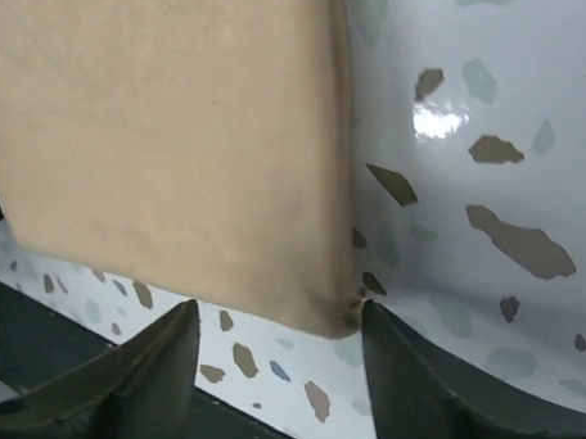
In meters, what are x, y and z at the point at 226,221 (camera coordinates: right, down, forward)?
(-0.024, 0.001, 0.185)

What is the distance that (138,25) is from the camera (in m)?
0.181

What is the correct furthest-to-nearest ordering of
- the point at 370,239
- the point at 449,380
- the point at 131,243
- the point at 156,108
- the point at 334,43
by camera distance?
1. the point at 131,243
2. the point at 156,108
3. the point at 370,239
4. the point at 334,43
5. the point at 449,380

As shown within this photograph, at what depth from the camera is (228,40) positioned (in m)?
0.160

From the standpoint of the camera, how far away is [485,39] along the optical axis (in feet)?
0.409

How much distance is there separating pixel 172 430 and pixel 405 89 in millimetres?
105

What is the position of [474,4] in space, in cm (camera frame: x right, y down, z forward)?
(4.3, -5.1, 12.3)

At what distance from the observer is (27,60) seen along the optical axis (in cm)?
22.6

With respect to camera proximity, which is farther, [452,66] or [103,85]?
[103,85]

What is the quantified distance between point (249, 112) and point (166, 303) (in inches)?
5.15

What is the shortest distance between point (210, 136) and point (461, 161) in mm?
85

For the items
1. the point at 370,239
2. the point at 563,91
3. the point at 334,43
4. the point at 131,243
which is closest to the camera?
the point at 563,91

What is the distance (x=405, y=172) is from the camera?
5.90 inches

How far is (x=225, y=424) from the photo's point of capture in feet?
0.852

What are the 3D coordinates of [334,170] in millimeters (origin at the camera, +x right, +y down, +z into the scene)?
(12, -15, 152)

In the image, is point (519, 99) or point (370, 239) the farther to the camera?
point (370, 239)

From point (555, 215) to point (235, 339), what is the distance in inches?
5.88

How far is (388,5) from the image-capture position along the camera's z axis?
13.6cm

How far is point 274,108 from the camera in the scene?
0.514 feet

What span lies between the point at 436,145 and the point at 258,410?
16.1cm

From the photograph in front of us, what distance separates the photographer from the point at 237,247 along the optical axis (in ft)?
0.608
